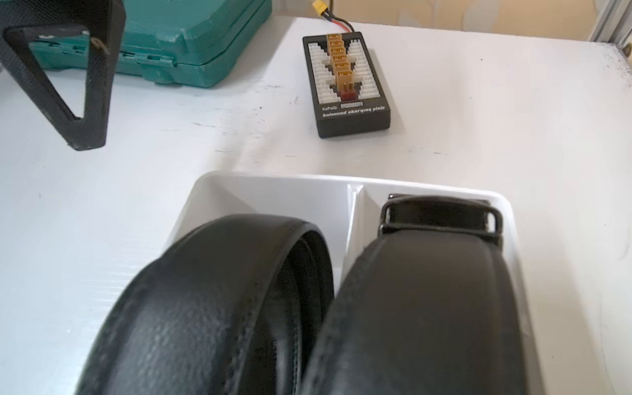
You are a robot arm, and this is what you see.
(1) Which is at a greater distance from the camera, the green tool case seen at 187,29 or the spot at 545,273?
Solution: the green tool case seen at 187,29
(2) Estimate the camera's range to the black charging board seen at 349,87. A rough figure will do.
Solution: 33 centimeters
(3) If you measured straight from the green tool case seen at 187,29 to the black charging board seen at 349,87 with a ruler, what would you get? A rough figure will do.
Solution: 16 centimeters
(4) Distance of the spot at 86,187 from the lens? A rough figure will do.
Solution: 31 centimeters
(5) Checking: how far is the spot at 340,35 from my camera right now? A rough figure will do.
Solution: 39 centimeters
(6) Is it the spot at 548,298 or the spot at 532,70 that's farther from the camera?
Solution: the spot at 532,70
